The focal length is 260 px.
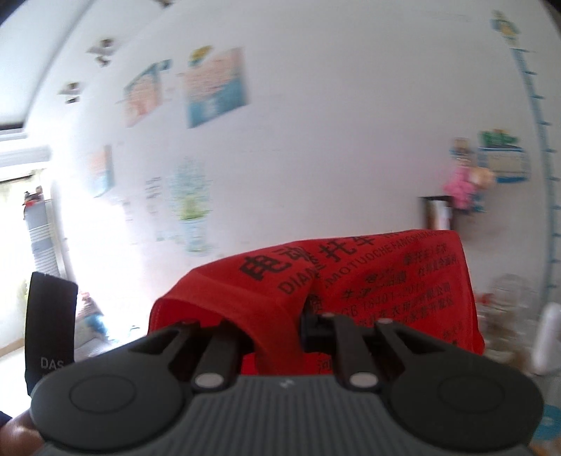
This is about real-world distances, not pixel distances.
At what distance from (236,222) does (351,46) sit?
0.884 meters

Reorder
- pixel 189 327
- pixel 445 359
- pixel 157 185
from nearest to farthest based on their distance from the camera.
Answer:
pixel 445 359, pixel 189 327, pixel 157 185

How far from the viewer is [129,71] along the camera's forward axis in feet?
4.210

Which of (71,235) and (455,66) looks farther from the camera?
(71,235)

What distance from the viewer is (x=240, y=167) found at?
1067 millimetres

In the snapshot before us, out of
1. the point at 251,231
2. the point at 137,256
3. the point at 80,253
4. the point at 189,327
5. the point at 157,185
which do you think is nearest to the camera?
the point at 189,327

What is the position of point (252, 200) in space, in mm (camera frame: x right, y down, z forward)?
(-136, -167, 1073)

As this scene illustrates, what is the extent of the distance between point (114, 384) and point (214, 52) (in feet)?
4.587

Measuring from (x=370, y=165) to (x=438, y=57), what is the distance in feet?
1.733

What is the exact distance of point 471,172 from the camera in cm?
66.1

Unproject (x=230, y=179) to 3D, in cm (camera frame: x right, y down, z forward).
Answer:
(-24.0, -26.5, 109.9)

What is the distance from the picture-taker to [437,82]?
2.256 ft

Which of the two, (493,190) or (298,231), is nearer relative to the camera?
(493,190)

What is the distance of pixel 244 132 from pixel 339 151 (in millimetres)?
415

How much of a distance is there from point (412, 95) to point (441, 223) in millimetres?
461

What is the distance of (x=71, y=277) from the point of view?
2312mm

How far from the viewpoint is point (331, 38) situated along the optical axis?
798mm

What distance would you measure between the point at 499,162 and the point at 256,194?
0.965 m

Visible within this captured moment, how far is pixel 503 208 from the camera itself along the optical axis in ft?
2.253

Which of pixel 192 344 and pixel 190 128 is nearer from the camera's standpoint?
pixel 192 344

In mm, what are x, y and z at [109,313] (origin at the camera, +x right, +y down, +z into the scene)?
(-1619, 668, 1944)

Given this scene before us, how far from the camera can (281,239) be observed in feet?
3.470

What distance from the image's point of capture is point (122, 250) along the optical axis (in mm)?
1599
